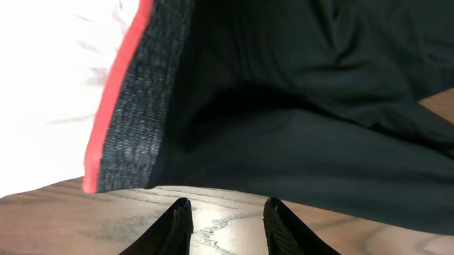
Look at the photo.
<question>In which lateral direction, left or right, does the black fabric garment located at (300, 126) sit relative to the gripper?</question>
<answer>right</answer>
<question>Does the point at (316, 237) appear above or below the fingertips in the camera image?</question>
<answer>below</answer>
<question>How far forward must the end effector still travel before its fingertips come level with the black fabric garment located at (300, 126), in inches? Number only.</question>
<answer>6</answer>
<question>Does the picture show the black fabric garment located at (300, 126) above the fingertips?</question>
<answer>yes</answer>
